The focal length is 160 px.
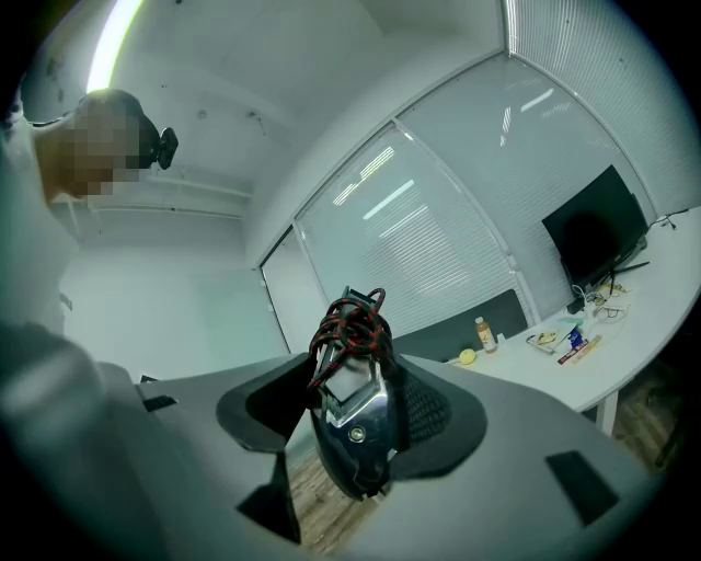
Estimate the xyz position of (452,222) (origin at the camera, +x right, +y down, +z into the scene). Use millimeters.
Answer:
(534, -274, 769)

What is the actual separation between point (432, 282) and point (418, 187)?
547 mm

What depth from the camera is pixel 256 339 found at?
157.0cm

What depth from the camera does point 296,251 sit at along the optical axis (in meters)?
1.61

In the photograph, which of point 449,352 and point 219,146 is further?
point 219,146

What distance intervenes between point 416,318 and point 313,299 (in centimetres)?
95.8

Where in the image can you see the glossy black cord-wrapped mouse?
(356, 434)

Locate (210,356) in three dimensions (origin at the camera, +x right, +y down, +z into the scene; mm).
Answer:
(-1332, 775, 1196)

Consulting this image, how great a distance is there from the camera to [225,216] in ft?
6.78

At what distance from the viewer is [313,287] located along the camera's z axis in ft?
4.95

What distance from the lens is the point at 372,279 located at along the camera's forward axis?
3.501 ft

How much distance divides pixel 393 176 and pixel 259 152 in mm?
1914

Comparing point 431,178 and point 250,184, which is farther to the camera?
point 250,184

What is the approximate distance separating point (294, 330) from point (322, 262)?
2.986 feet

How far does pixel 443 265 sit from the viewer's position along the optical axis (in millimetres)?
815

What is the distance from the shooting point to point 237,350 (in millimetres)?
1388

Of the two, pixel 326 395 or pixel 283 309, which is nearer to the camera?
pixel 326 395

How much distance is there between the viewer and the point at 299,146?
144.5 cm
